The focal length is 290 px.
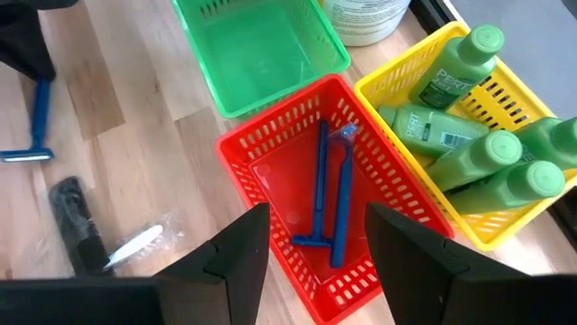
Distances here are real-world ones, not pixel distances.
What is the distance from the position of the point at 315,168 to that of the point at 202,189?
0.107 meters

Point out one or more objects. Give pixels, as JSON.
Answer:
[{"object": "red mesh basket", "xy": [270, 162]}]

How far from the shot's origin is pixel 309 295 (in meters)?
0.198

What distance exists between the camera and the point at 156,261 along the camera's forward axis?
0.832ft

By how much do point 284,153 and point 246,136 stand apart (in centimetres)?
5.3

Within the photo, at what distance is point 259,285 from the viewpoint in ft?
0.286

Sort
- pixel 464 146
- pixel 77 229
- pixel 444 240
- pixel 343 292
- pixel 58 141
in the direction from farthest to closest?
pixel 58 141
pixel 77 229
pixel 343 292
pixel 464 146
pixel 444 240

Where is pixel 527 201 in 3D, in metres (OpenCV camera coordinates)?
(0.141, 0.024, 0.175)

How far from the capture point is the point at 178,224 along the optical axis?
0.861ft

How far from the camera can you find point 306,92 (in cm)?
22.9

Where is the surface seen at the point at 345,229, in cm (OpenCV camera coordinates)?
(4.2, 5.5, 23.7)

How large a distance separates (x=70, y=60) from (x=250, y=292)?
35.1 cm

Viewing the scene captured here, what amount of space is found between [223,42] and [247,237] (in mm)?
278

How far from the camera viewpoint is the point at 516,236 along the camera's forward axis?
254 millimetres

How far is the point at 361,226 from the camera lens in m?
0.258

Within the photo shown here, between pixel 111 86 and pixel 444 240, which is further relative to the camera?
pixel 111 86

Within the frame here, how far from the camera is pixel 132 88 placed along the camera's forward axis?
0.973 feet

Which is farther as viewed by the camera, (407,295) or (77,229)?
(77,229)
